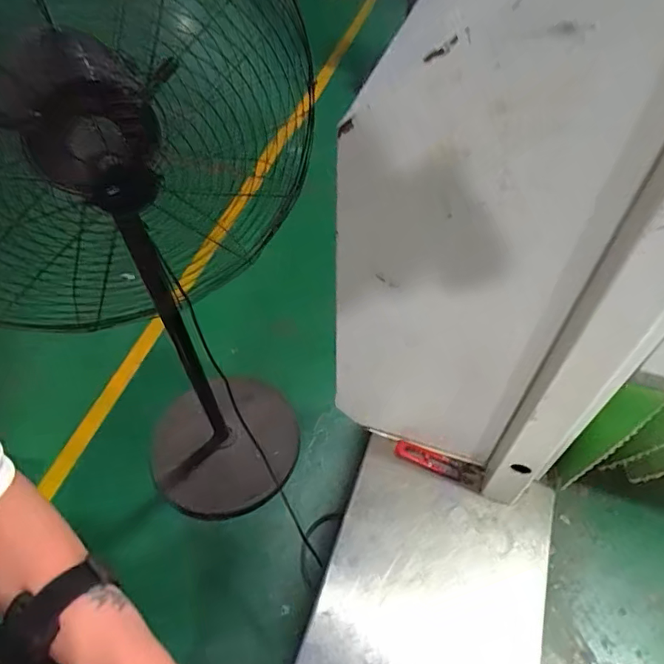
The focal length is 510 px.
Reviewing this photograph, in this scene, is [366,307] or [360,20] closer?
[366,307]

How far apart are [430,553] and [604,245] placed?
0.40m

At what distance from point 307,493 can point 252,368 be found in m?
0.47

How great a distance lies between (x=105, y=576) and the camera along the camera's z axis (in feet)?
1.10

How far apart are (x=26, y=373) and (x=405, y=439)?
1.34 m

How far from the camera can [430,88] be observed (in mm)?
309

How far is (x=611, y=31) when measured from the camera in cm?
25.9

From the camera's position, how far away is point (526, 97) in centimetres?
29.4

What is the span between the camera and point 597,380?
0.39 metres

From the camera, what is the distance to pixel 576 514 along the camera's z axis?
632 millimetres

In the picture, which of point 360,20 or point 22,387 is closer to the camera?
point 22,387

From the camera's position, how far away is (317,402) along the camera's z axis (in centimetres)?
165.0

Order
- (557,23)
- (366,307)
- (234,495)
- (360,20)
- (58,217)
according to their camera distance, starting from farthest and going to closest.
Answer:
(360,20)
(234,495)
(58,217)
(366,307)
(557,23)

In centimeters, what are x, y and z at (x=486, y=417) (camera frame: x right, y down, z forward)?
(16.6, 9.2, 55.3)

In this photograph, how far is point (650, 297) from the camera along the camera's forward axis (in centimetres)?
31.5

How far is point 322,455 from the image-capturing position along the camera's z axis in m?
1.37

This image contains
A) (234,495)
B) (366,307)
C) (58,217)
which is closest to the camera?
(366,307)

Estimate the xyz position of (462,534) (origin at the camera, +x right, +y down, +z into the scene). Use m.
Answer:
(0.151, 0.236, 0.594)

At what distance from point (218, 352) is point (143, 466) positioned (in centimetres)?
40.7

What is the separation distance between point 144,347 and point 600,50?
129.6 centimetres

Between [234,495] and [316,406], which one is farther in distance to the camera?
[316,406]

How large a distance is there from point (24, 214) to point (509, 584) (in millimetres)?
705

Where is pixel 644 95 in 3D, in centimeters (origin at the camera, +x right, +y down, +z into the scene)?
(16.8, -12.7, 27.5)
